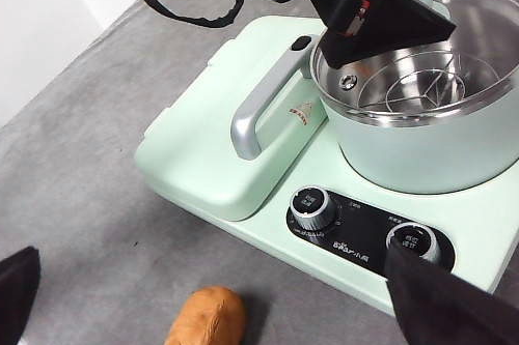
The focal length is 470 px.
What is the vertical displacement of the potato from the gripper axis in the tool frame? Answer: 0.204 meters down.
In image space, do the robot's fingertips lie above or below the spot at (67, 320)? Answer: Above.
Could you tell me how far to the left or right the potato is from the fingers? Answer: 0.006 meters left.
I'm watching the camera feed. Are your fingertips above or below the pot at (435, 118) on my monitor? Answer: Below.
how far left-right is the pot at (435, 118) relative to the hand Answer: 0.145 meters right.
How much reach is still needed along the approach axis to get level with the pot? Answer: ~0.189 meters.
